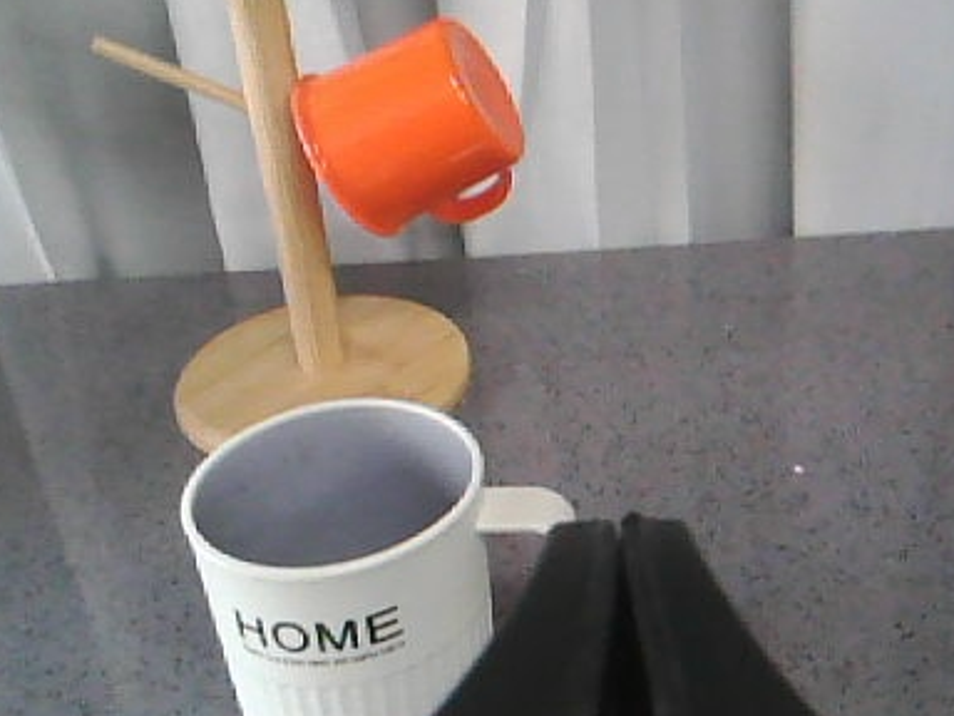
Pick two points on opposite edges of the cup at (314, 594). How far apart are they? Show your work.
Physical span ≈ 10.0 cm
Opposite edges: (236, 699), (449, 417)
Span in the image = √((449 - 236)² + (699 - 417)²) = 353 px
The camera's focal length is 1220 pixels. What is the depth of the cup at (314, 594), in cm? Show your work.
Distance = focal length · physical span / span in the image = 1220 · 10.0 / 353 = 34.6 cm
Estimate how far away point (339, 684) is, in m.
0.333
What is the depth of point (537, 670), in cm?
8.5
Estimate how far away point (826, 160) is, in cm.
65.6
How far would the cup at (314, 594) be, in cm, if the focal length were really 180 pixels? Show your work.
Distance = focal length · physical span / span in the image = 180 · 10.0 / 353 = 5.1 cm
